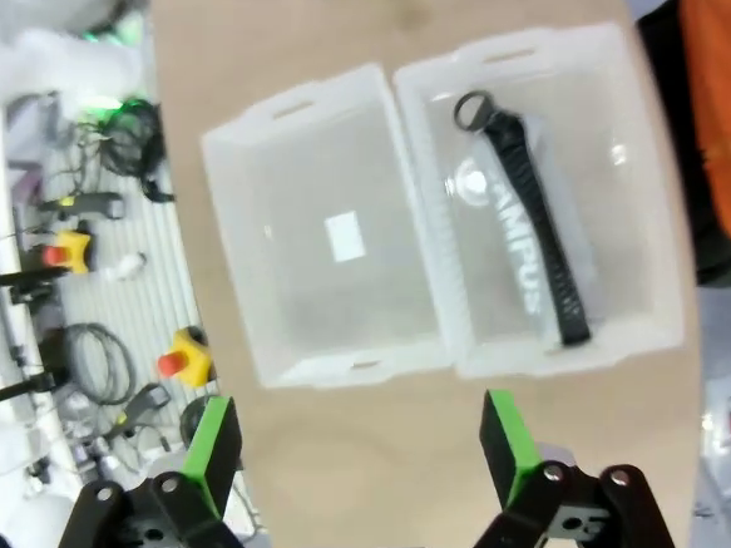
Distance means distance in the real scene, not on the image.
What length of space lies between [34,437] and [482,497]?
97.8 centimetres

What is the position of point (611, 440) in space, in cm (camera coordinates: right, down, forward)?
(27.1, 18.3, 42.7)

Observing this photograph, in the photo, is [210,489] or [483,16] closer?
[210,489]

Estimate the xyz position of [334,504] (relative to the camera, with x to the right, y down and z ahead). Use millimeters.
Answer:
(-41, 311, 558)

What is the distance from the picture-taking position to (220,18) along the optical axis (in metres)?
0.518

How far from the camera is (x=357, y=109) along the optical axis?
0.469m

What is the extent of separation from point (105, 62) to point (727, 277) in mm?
1045

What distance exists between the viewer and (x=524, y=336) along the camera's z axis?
43.8cm

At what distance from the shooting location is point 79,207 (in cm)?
77.7

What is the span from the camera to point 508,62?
1.235 feet

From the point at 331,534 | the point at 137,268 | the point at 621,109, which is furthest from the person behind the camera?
the point at 137,268

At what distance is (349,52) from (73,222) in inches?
28.14

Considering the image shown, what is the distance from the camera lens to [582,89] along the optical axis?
391mm

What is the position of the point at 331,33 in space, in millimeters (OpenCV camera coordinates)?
(-38, -276, 471)

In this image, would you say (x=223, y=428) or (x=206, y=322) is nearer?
(x=223, y=428)

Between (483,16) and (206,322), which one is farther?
(206,322)

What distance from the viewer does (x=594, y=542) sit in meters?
0.083

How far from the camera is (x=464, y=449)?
0.486m

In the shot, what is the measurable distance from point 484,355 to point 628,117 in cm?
26.7

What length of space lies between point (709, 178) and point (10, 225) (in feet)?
4.164

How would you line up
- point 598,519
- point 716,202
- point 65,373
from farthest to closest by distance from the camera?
point 65,373
point 716,202
point 598,519

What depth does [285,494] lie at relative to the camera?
1.917ft

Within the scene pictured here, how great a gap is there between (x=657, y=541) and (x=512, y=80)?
1.424 feet
